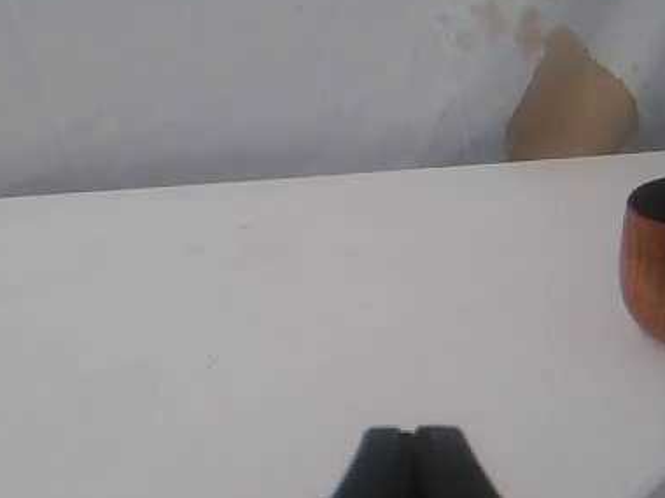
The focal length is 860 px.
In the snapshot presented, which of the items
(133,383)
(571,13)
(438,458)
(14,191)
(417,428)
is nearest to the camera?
(438,458)

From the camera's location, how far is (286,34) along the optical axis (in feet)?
2.34

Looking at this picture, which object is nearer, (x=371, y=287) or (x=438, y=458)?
(x=438, y=458)

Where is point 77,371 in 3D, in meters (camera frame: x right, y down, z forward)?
(-0.148, 0.072, 0.521)

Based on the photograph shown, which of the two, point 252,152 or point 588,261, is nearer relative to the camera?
point 588,261

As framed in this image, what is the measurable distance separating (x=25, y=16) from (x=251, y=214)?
246 mm

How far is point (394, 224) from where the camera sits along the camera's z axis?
64.2 centimetres

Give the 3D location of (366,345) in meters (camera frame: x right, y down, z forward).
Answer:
(0.020, 0.056, 0.498)

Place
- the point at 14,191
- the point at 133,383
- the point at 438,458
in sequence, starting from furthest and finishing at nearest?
1. the point at 14,191
2. the point at 133,383
3. the point at 438,458

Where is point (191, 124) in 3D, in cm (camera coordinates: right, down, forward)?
(-12.2, -10.8, 76.2)

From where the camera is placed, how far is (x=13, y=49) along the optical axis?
0.74 m

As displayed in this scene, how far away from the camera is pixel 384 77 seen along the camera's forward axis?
0.72 meters

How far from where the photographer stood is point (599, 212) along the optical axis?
1.999ft

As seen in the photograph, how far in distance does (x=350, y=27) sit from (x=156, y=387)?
353mm

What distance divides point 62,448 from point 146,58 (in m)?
0.38

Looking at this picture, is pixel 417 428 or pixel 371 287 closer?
pixel 417 428

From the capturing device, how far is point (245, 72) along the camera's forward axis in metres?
0.73

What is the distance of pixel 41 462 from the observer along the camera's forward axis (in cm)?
44.8

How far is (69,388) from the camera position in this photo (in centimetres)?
50.7

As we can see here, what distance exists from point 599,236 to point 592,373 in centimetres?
16.1

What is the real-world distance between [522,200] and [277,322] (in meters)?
0.23

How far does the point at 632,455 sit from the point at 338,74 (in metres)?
0.44

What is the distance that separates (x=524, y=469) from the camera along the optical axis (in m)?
0.39
